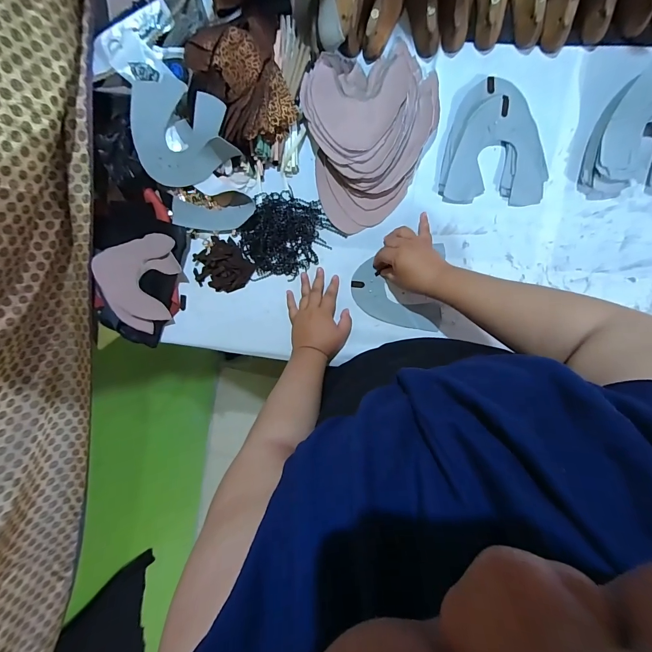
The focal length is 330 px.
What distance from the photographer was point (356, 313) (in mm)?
628

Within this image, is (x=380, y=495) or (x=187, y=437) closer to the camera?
(x=380, y=495)

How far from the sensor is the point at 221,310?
0.67m

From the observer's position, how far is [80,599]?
883 millimetres

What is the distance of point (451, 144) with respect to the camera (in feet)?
1.93

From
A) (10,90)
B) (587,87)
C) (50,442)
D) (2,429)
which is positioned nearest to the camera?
(10,90)

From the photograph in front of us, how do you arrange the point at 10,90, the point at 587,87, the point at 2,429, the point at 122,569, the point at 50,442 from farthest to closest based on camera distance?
the point at 122,569 > the point at 50,442 > the point at 2,429 > the point at 587,87 > the point at 10,90

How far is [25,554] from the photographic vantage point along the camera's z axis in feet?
2.27

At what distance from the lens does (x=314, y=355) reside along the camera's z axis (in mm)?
572

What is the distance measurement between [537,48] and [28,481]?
1250 mm

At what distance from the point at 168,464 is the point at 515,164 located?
4.536 ft

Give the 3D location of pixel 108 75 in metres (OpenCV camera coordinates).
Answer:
(-0.402, -0.460, 0.628)

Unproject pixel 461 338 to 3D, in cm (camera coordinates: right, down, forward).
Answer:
(24.5, 2.4, 59.6)

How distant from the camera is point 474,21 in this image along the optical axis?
0.58 meters

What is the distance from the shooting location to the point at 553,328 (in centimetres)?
38.0

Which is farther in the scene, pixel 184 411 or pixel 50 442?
pixel 184 411

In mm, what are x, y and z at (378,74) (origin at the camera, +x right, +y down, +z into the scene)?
(88, -423, 575)

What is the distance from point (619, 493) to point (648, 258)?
57.9 centimetres

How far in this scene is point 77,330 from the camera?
725 millimetres

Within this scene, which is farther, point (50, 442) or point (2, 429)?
point (50, 442)

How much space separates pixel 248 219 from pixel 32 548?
2.795ft

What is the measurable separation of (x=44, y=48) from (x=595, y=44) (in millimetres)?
878

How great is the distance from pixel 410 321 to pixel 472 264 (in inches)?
5.83
